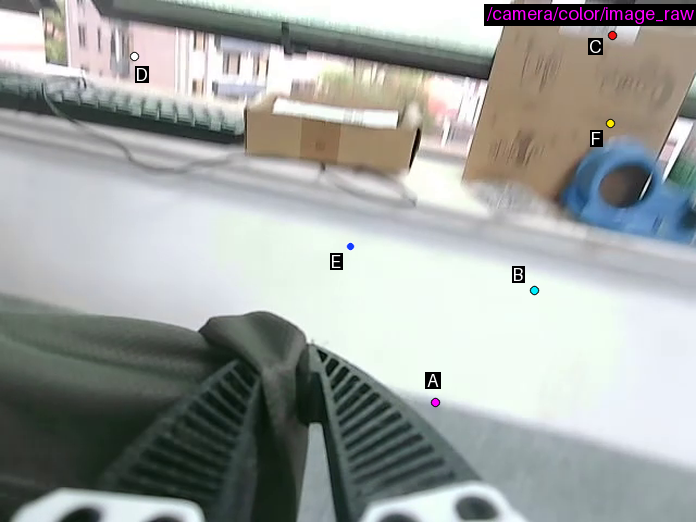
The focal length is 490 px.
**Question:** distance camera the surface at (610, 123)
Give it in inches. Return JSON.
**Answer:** {"estimate_in": 16.7}

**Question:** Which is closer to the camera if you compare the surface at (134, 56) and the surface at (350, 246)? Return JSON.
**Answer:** {"estimate": "surface at (350, 246)"}

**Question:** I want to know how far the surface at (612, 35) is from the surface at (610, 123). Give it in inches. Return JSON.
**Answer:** {"estimate_in": 2.8}

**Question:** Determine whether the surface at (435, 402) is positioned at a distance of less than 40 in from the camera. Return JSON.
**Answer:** {"estimate": true}

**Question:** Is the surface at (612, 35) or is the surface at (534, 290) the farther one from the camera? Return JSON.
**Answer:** {"estimate": "surface at (534, 290)"}

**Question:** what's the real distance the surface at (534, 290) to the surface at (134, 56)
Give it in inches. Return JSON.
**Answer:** {"estimate_in": 26.3}

